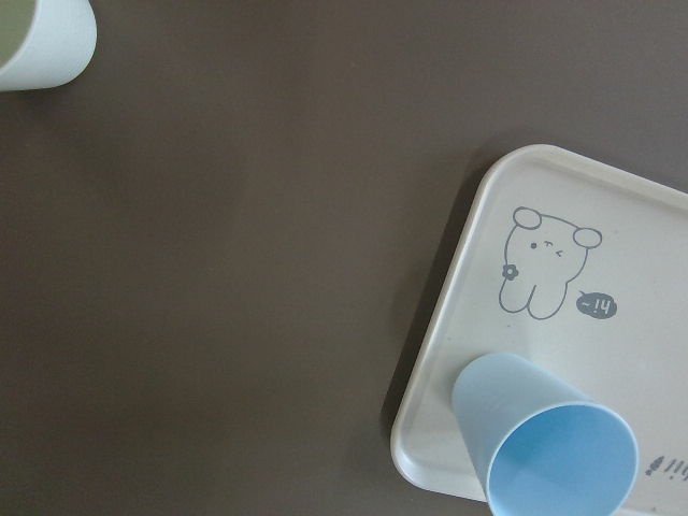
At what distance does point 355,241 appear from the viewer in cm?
28.6

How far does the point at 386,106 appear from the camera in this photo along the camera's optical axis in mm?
272

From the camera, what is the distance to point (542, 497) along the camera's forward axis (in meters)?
0.265

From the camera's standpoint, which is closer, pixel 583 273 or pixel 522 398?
pixel 522 398

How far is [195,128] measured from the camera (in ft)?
0.860

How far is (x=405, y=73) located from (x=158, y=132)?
0.135 meters

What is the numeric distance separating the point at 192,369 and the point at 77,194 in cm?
11.5

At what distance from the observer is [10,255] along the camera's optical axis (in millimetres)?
265

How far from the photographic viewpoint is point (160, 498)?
306 mm

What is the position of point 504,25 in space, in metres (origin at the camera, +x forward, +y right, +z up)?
(0.270, 0.087, 0.128)

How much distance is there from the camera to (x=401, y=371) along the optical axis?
0.307 meters

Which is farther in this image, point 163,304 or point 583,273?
point 583,273

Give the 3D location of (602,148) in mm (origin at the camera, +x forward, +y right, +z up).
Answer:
(292, 151, 66)

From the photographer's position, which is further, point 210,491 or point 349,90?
point 210,491

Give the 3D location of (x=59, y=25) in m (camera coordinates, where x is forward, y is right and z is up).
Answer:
(0.194, -0.111, 0.092)

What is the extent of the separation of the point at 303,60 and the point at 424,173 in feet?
0.291

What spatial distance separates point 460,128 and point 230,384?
0.650 feet

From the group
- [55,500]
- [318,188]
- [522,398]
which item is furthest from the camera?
[55,500]

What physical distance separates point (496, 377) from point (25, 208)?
0.270 m

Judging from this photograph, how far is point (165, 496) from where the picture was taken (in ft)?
1.004

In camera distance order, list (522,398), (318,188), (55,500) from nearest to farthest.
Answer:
(522,398) < (318,188) < (55,500)

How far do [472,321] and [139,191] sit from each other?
0.205m

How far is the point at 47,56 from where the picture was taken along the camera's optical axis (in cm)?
19.8
